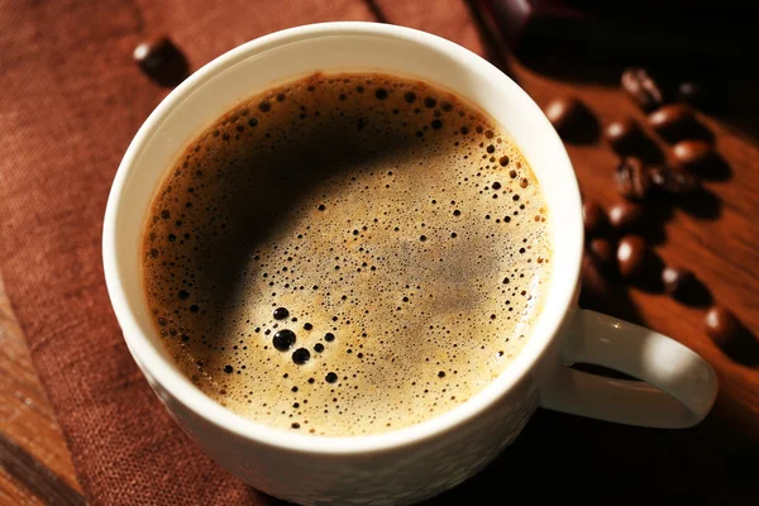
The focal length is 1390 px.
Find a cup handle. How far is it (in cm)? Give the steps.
Pixel: (636, 358)
Endpoints: (561, 359), (716, 394)
Apparent span = sqrt((716 - 561)^2 + (394 - 359)^2) = 159 px
Physical span: about 3.0 cm
Distance from the camera = focal length * physical span / apparent span = 1390 * 3.0 / 159 = 26.2 cm
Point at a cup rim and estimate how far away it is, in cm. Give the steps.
Pixel: (277, 435)
Endpoints: (106, 268), (577, 261)
Apparent span = sqrt((577 - 106)^2 + (268 - 261)^2) = 471 px
Physical span: about 8.4 cm
Distance from the camera = focal length * physical span / apparent span = 1390 * 8.4 / 471 = 24.8 cm
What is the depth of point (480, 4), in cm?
36.3
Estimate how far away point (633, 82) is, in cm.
34.9
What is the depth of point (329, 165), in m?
0.292
